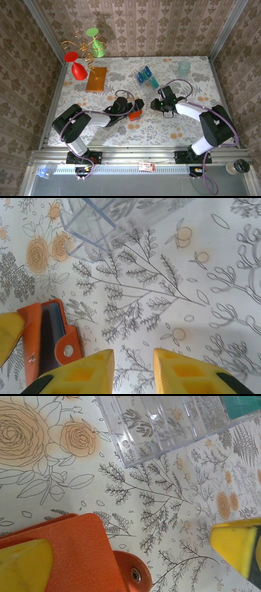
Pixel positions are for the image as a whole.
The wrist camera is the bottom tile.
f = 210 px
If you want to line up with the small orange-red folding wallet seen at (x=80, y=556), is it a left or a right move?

left

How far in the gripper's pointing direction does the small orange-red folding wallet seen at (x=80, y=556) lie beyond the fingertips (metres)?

0.007 m

